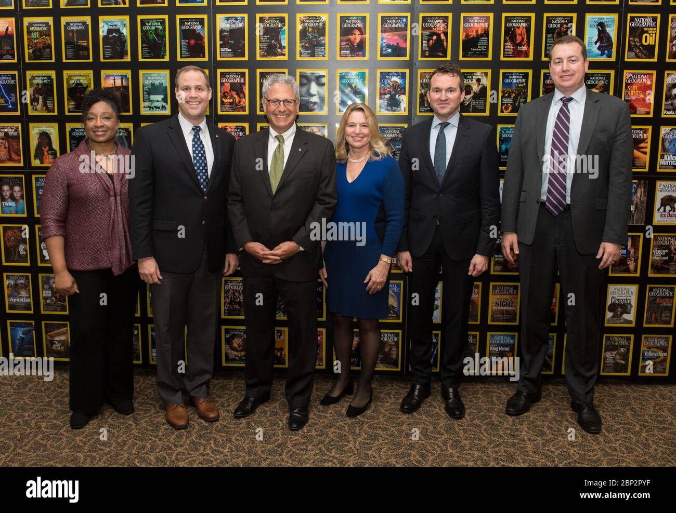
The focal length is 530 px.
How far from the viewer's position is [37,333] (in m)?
4.06

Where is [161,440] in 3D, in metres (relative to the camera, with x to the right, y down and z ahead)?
(-0.99, 1.04, 2.96)

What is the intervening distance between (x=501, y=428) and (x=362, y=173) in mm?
1719

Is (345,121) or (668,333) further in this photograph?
(668,333)

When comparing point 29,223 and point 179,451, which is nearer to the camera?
point 179,451

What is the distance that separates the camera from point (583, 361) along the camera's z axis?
125 inches

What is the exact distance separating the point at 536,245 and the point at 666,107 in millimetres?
1516

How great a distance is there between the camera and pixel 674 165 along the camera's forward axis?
3689 mm

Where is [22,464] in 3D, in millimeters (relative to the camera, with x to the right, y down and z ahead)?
(-1623, 1072, 2711)

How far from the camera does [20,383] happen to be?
3740mm

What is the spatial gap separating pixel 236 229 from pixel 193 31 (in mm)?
1643

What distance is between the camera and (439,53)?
3629 mm

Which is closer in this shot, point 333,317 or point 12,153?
point 333,317

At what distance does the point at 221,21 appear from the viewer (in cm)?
368

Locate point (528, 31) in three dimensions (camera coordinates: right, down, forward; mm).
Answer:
(1300, -1538, 3604)

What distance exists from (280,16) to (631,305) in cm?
324

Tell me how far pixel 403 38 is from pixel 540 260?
177cm

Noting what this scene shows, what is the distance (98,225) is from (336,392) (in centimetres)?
177

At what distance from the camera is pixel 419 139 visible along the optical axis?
3.23m

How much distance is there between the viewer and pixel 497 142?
3695mm

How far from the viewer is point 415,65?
365 centimetres
